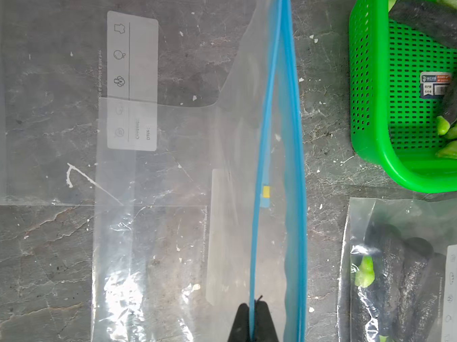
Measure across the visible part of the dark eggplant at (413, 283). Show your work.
True span ≈ 13.4 cm
Edges: (406, 339), (420, 237)
Span in pixels = √((420 - 406)² + (339 - 237)²) = 103 px
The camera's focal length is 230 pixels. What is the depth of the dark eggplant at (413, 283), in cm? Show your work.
Distance = focal length × true span / span in pixels = 230 × 13.4 / 103 = 29.9 cm
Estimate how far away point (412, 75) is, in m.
0.315
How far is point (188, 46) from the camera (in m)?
0.265
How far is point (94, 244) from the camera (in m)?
0.257
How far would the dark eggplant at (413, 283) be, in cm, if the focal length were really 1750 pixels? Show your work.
Distance = focal length × true span / span in pixels = 1750 × 13.4 / 103 = 227.7 cm
